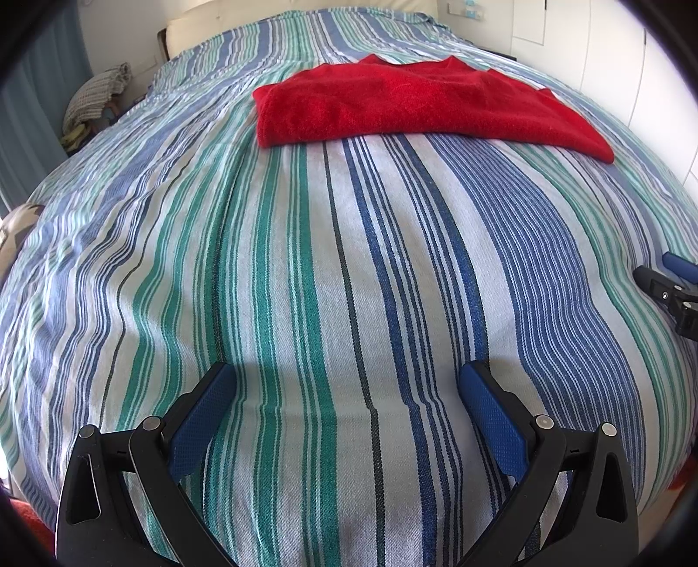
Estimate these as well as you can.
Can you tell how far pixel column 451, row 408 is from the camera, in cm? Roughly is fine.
9 cm from the camera.
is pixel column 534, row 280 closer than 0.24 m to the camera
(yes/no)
Yes.
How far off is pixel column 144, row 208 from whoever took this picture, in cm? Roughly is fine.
15 cm from the camera.
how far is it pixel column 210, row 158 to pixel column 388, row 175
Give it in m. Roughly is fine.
Looks like 0.14 m.
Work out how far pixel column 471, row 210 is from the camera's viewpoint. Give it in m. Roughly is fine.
Maybe 0.13 m.
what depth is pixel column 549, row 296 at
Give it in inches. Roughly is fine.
Close to 4 in.
